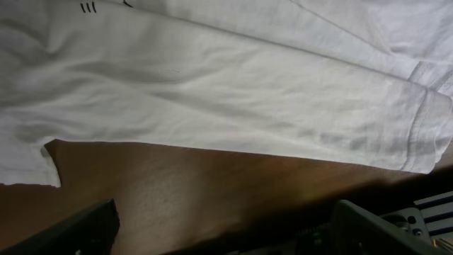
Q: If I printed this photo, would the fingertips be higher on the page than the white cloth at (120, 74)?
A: No
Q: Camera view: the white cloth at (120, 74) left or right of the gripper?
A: Left
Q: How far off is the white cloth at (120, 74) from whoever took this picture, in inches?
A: 9.1 inches
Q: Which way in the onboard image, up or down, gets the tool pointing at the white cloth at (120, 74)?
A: Up
